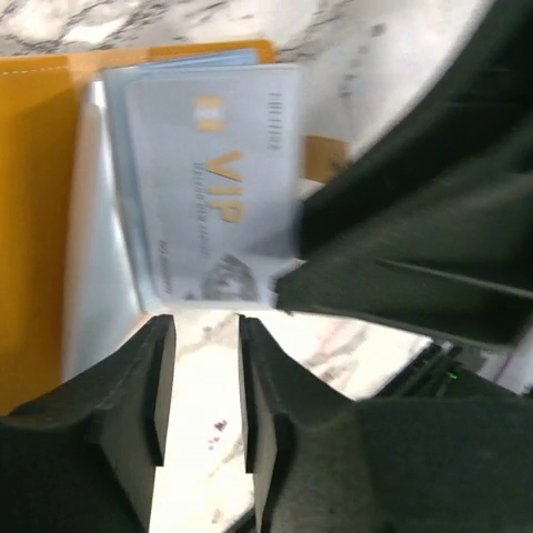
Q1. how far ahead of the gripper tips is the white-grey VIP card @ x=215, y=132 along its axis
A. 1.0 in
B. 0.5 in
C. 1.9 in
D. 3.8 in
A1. C

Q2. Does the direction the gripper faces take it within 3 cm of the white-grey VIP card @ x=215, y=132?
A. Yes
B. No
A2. B

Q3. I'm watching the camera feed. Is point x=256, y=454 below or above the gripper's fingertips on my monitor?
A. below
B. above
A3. A

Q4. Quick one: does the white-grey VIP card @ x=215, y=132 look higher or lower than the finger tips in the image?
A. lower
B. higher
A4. B

